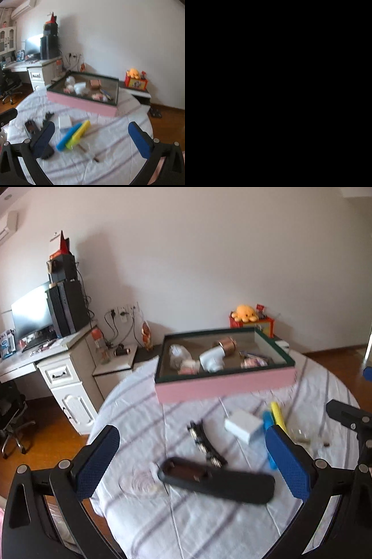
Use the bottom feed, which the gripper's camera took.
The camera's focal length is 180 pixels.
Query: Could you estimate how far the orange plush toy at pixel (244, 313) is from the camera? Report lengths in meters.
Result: Maybe 1.227 meters.
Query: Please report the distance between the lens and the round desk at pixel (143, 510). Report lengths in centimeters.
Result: 16.2 centimeters.
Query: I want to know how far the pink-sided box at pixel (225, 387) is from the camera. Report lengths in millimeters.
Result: 323 millimeters, roughly.
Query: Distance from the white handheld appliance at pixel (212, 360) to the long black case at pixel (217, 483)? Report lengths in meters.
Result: Around 0.253 meters, point to point.
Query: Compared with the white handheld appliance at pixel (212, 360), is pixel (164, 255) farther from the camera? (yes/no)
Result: yes
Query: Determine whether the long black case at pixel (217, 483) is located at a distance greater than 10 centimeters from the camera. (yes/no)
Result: yes
